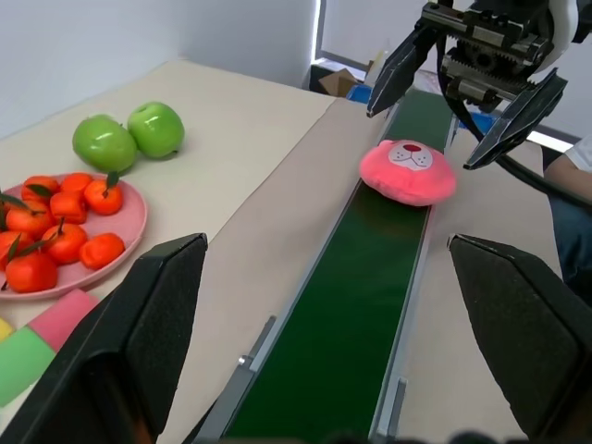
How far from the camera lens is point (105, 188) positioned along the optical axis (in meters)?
0.403

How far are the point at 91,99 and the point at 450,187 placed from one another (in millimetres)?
612

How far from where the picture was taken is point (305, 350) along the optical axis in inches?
9.55

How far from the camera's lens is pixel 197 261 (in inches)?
3.79

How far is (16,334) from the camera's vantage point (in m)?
0.290

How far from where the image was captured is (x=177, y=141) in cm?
50.3

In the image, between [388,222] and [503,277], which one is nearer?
[503,277]

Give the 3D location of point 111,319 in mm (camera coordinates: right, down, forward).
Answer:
(-32, 16, 62)

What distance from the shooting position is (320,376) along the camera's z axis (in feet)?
0.753

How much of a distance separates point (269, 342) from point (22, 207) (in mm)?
293

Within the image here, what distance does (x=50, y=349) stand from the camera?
29.1 centimetres

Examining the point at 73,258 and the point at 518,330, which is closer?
the point at 518,330

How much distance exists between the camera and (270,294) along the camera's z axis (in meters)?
0.349

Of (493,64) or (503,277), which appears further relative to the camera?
(493,64)

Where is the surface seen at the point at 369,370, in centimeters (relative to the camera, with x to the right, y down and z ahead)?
(4.7, 9.4, 23.2)

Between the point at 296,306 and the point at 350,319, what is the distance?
40 mm

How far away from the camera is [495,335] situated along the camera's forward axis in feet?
0.264

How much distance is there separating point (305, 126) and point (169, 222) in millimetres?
290

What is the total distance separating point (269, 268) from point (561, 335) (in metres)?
0.321

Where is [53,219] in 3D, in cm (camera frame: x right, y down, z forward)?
(-25.2, -0.4, 37.1)

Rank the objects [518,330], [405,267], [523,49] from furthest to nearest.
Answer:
[405,267], [523,49], [518,330]

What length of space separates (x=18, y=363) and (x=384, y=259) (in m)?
0.300

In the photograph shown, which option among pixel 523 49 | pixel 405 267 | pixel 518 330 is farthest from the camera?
pixel 405 267
